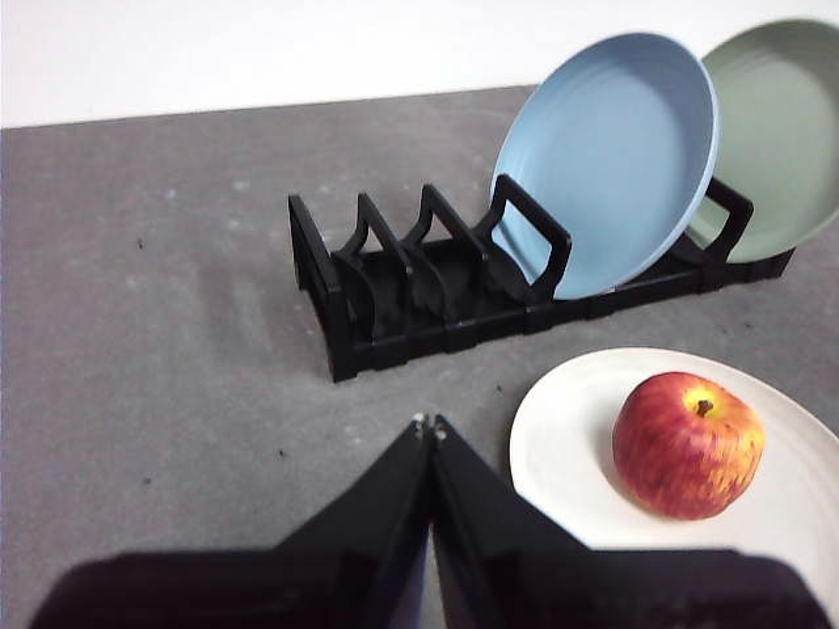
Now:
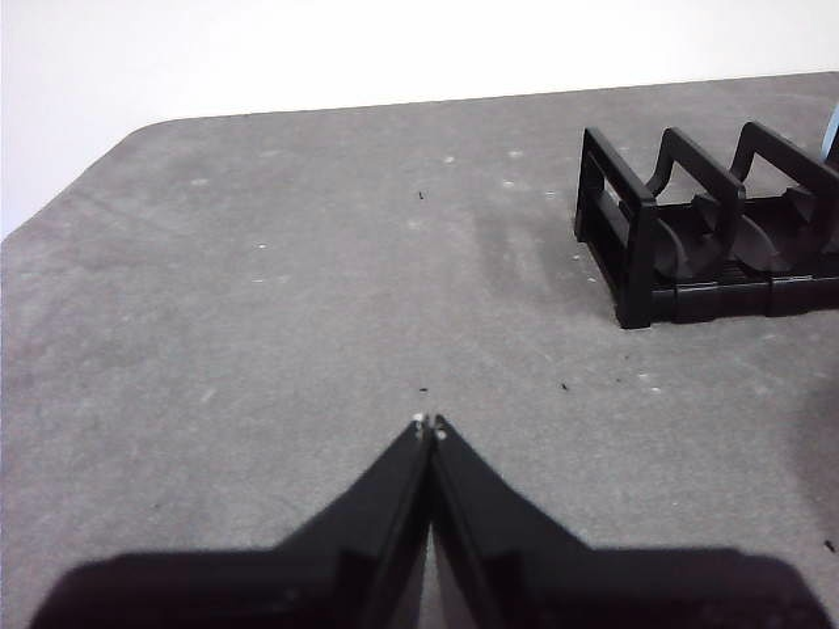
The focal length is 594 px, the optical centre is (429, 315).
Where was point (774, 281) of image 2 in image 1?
[447, 327]
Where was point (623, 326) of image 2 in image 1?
[334, 380]
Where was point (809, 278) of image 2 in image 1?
[473, 322]
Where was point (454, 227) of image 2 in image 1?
[177, 282]
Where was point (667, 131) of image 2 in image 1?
[360, 194]
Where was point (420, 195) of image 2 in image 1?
[139, 244]
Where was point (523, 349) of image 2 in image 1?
[245, 418]
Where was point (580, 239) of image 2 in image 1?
[301, 287]
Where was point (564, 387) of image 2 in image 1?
[281, 453]
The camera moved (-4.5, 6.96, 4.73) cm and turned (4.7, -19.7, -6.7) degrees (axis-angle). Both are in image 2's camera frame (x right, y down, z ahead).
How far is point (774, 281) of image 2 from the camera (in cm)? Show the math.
In image 1: (447, 327)
Lens distortion: small
Without the rotation = (447, 327) rotated by (-4.7, 19.7, 6.7) degrees = (658, 394)
Parallax in x = 658 - 774 = -116 px
Pixels from centre = 658 - 429 = 229 px
Depth = (focal length · move right - pixels from centre · move ahead) / parallax = (594 · (-4.5) - 229 · 4.73) / (-116) = (-2673 - 1083.17) / (-116) = -3756.17 / (-116) = 32.4 cm
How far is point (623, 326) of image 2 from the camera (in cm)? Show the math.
In image 1: (334, 380)
Lens distortion: small
Without the rotation = (334, 380) rotated by (-4.7, 19.7, 6.7) degrees = (530, 431)
Parallax in y = 431 - 326 = 105 px
Pixels from centre = 431 - 315 = 116 px
Depth = (focal length · move down - pixels from centre · move ahead) / parallax = (594 · 6.96 - 116 · 4.73) / 105 = (4134.24 - 548.68) / 105 = 3585.56 / 105 = 34.1 cm
